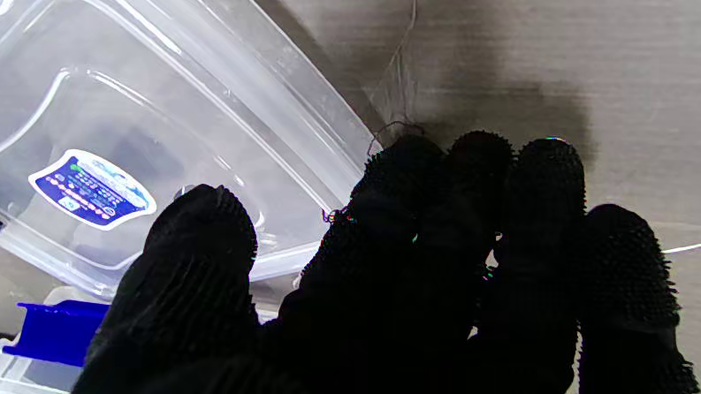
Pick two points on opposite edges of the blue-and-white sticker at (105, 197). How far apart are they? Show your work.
Actual size ≈ 3.9 cm
Endpoints: (50, 165), (136, 216)
Size in the image = √((136 − 50)² + (216 − 165)²) = 100 px
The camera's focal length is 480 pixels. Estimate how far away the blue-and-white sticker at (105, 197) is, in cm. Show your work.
Distance = focal length × actual size / size in the image = 480 × 3.9 / 100 = 18.7 cm
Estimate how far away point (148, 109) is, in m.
0.156
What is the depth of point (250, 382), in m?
0.062
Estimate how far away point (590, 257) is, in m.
0.098
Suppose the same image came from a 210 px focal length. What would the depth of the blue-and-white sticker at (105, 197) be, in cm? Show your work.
Distance = focal length × actual size / size in the image = 210 × 3.9 / 100 = 8.2 cm
